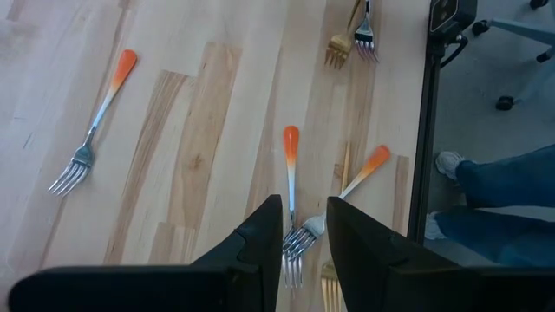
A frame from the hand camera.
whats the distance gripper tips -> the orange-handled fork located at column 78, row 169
~291 mm

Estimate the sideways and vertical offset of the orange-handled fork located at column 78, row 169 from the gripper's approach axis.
225 mm left, 56 mm down

